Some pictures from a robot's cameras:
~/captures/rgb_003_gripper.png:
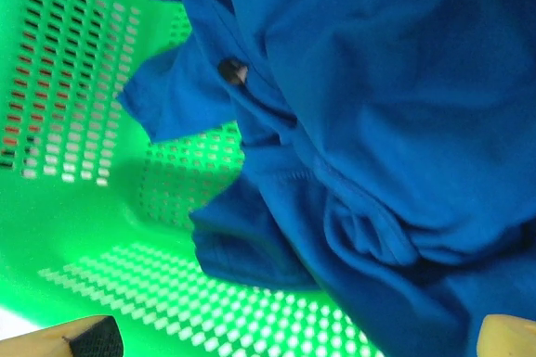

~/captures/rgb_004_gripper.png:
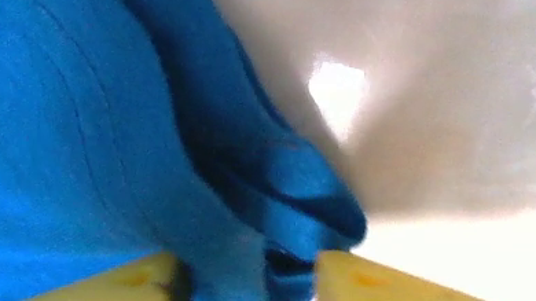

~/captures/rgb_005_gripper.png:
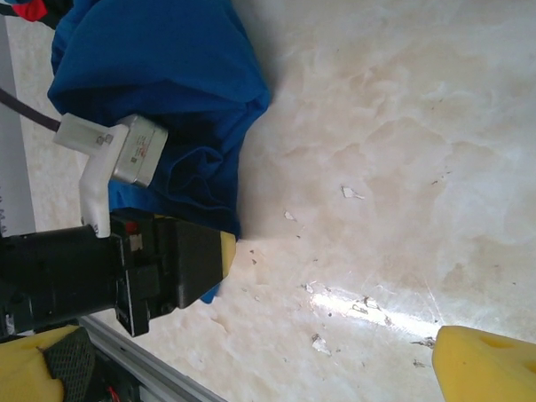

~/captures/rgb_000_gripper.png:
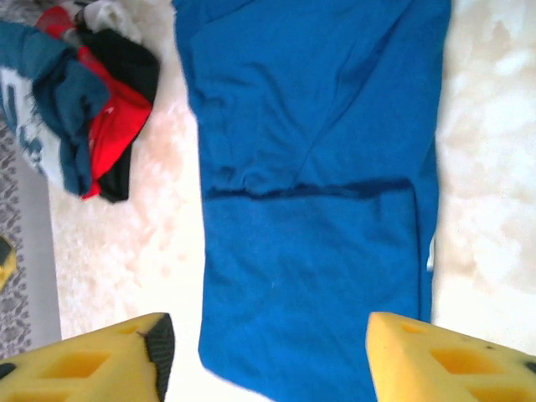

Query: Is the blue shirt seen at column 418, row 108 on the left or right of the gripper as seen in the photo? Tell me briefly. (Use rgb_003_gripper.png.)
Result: Going by the photo, right.
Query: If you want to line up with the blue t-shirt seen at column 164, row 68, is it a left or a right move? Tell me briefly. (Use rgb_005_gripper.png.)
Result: It's left for the blue t-shirt seen at column 164, row 68.
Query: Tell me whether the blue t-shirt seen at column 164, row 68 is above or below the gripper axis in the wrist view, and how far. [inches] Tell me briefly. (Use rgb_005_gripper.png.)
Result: About 2.4 in up.
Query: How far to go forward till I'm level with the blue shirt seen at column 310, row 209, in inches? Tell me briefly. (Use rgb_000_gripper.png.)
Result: About 7.1 in, forward only.
